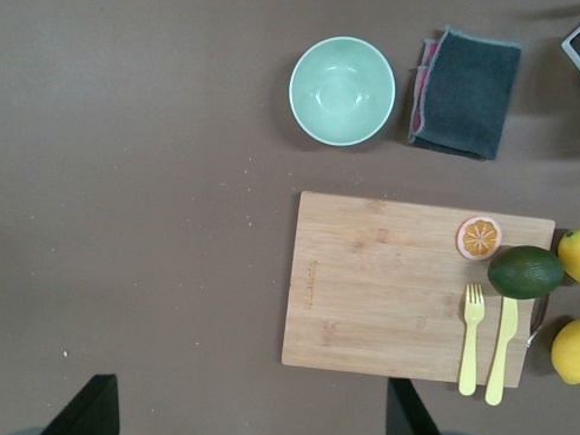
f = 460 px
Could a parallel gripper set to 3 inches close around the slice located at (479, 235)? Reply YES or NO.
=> YES
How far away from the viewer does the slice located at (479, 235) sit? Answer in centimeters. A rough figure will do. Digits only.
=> 58
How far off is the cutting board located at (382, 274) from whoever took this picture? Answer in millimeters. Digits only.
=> 597
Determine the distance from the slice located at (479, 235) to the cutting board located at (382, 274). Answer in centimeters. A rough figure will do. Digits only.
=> 13
